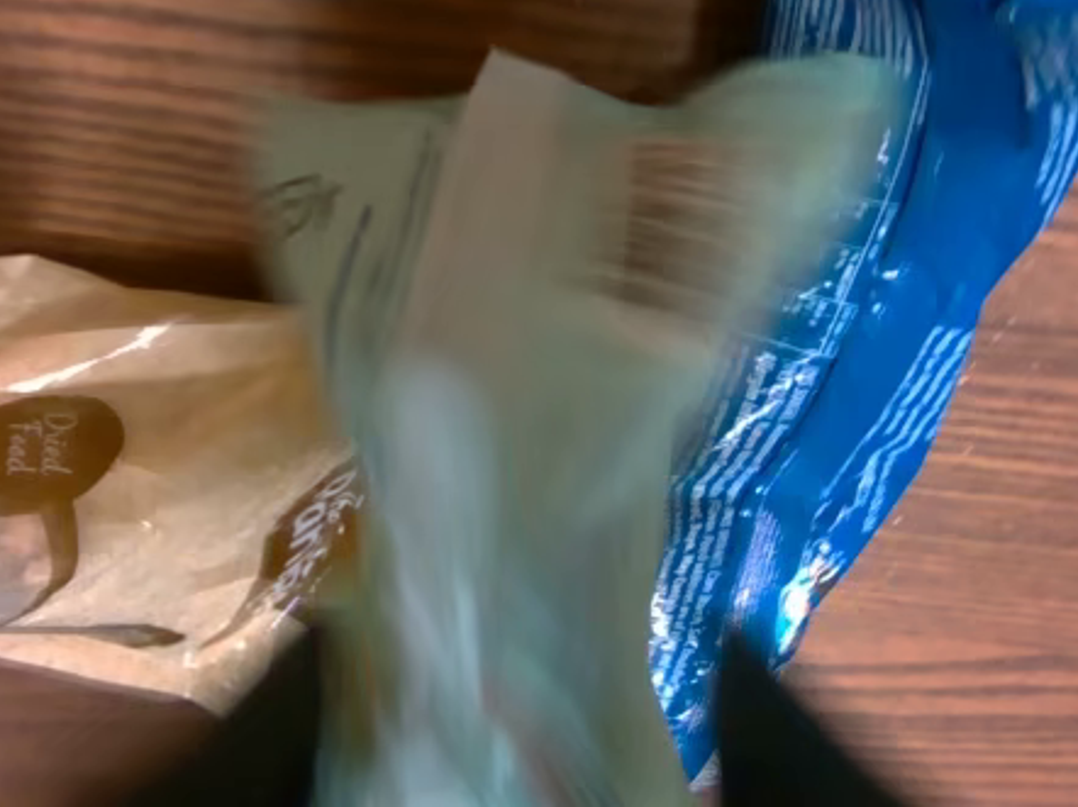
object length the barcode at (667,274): 2 centimetres.
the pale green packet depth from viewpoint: 10 centimetres.
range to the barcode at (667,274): 11 centimetres.
